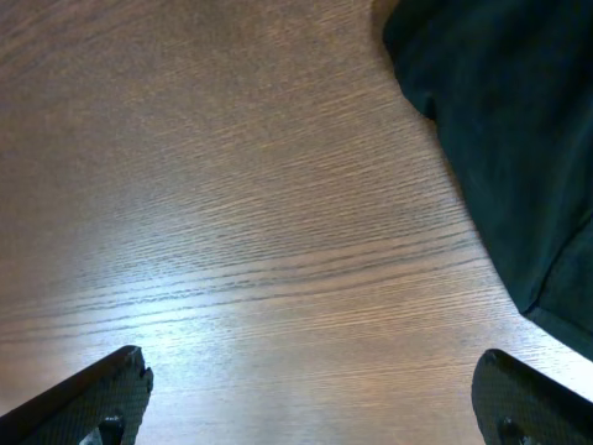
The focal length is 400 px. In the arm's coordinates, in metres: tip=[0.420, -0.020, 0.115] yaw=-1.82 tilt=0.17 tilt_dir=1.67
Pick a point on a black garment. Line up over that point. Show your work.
Black garment: pixel (559, 85)
Going straight down, the gripper lands at: (350, 179)
Error right in the picture ≈ 0.079 m
Error up in the picture ≈ 0.050 m
Picture right, in the arm's axes = (cos(yaw), sin(yaw)) = (cos(-1.82), sin(-1.82)) = (-0.247, -0.969)
Picture up, in the arm's axes = (-sin(yaw), cos(yaw)) = (0.969, -0.247)
Move = error right × picture right + error up × picture up = 0.079 × (-0.247, -0.969) + 0.050 × (0.969, -0.247) = (0.029, -0.089) m
Target = tip + move = (0.420, -0.020) + (0.029, -0.089) = (0.449, -0.109) m
Length of the move = √(0.029² + (-0.089)²) = 0.094 m
Lined up before the move (within 0.02 m)? 0.094 ≥ 0.02, so no
